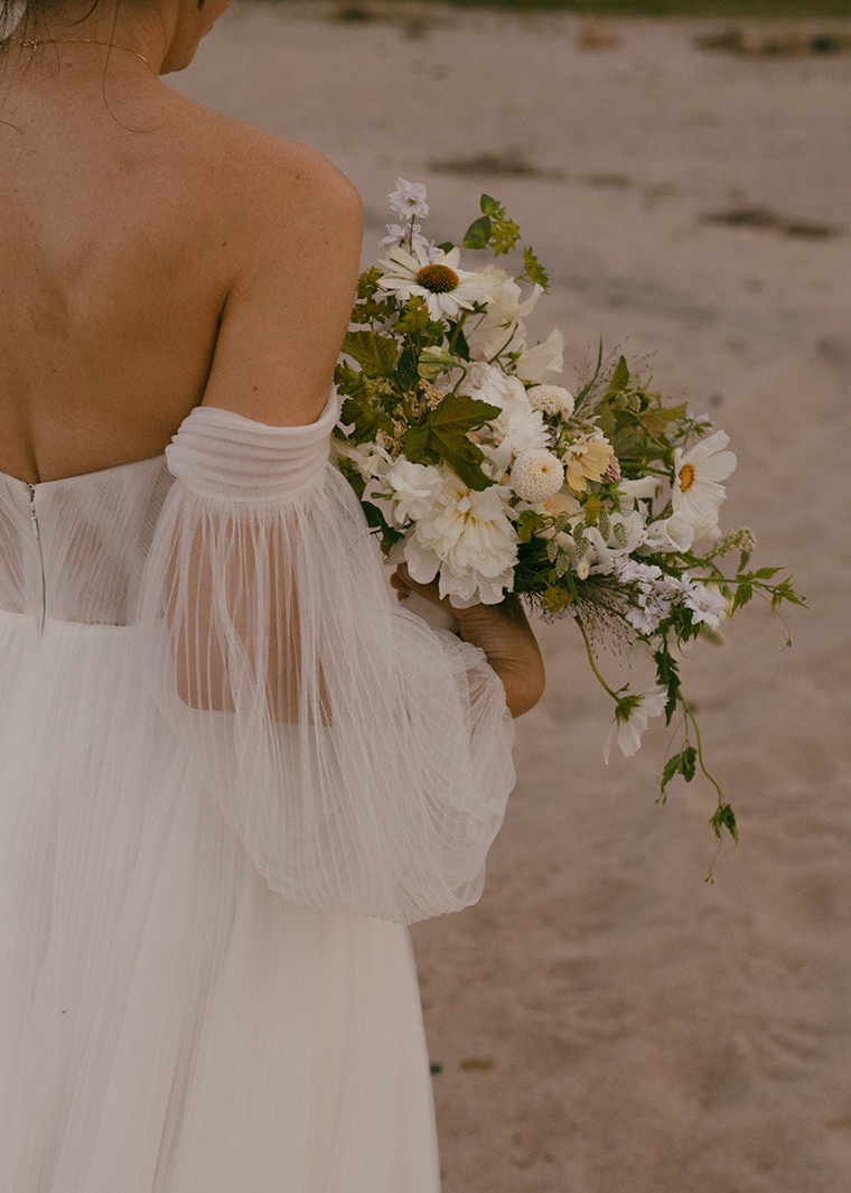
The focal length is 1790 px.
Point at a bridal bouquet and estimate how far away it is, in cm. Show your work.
Pixel: (535, 471)
Edges: (368, 270), (736, 838)
Span in pixels = sqrt((736 - 368)^2 + (838 - 270)^2) = 677 px
True span ≈ 46.0 cm
Depth = focal length * true span / span in pixels = 1790 * 46.0 / 677 = 121.6 cm
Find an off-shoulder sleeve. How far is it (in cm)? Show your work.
Pixel: (317, 679)
Edges: (185, 421), (436, 912)
Span in pixels = sqrt((436 - 185)^2 + (912 - 421)^2) = 551 px
True span ≈ 34.7 cm
Depth = focal length * true span / span in pixels = 1790 * 34.7 / 551 = 112.7 cm
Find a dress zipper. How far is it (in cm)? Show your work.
Pixel: (39, 546)
Edges: (31, 484), (43, 627)
Span in pixels = sqrt((43 - 31)^2 + (627 - 484)^2) = 144 px
True span ≈ 9.2 cm
Depth = focal length * true span / span in pixels = 1790 * 9.2 / 144 = 114.4 cm
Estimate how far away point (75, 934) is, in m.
1.156
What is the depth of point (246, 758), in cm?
112.2
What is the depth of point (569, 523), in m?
1.196
